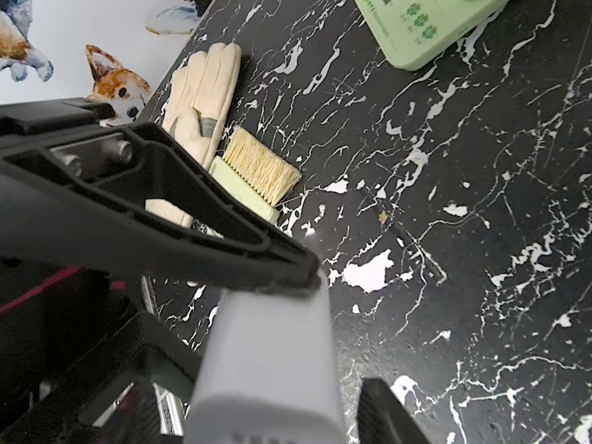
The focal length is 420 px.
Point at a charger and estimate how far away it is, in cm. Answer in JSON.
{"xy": [261, 366], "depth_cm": 7.8}
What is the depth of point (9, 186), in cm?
9.1
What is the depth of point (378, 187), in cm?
33.2
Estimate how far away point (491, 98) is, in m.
0.295
